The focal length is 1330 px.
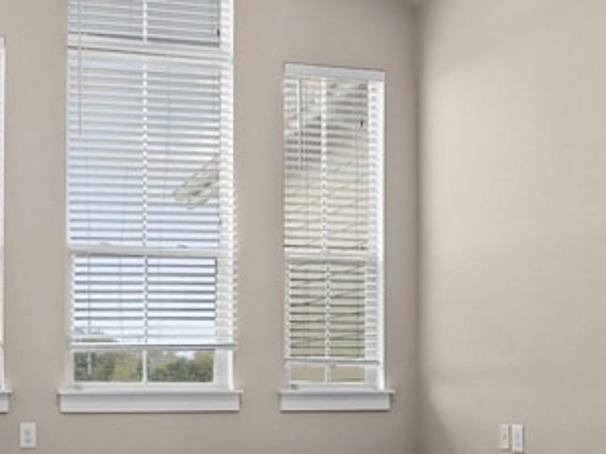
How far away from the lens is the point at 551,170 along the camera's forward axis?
531cm

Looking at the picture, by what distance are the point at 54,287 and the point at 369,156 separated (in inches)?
66.3

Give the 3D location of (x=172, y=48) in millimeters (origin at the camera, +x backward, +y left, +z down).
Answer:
(-6427, 626, -859)

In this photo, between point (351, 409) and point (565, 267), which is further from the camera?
point (351, 409)

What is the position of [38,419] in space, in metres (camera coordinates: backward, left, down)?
(-6.06, 1.18, 0.86)

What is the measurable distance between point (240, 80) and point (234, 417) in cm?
162

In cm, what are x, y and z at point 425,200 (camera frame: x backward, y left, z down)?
(-656, -61, -13)

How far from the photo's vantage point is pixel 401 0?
6699 mm

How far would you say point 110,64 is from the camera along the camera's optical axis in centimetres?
634

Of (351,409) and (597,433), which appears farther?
(351,409)

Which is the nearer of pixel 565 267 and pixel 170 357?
pixel 565 267

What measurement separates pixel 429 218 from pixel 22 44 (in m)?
2.09

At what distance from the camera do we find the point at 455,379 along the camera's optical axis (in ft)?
20.2

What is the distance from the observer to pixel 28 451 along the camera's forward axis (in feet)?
19.8

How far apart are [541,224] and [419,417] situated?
1.56 meters

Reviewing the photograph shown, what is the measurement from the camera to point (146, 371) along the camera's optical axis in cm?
628

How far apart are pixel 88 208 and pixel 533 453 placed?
2340 millimetres

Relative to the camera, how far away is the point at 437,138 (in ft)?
21.1

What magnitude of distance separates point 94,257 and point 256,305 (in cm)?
79

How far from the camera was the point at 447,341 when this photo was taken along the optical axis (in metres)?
6.26

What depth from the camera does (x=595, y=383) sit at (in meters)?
4.97
